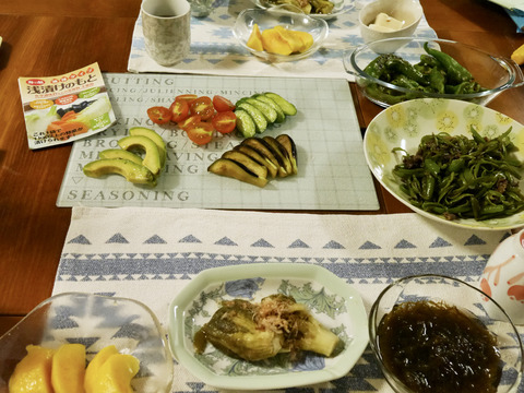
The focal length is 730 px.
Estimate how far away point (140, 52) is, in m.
1.127
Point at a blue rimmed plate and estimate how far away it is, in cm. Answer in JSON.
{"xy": [257, 287], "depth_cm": 81.5}
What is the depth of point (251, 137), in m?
0.998
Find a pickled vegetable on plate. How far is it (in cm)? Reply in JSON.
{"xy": [265, 330], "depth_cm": 76.6}
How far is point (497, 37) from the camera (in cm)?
124.0
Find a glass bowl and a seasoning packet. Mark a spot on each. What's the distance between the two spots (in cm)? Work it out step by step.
Glass bowl: pixel (284, 21), depth: about 121.2 cm
Seasoning packet: pixel (66, 106), depth: about 101.4 cm
Difference across the image: about 35.3 cm
Depth difference = 121.2 - 101.4 = 19.8 cm
Distance = sqrt(difference across the image^2 + depth difference^2) = sqrt(35.3^2 + 19.8^2) = 40.5 cm
